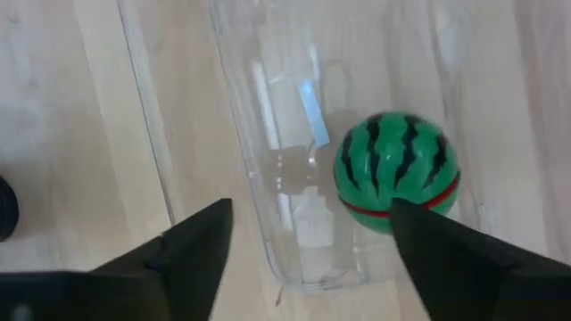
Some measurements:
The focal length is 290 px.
On the wrist cam picture, the green ball is away from where the fingers aim, vertically, by 1.1 centimeters up.
Depth-wise, along the approach, the green ball lies in front of the fingers by 2.7 centimeters.
The off-center distance of the green ball from the gripper centerline is 3.9 centimeters to the right.
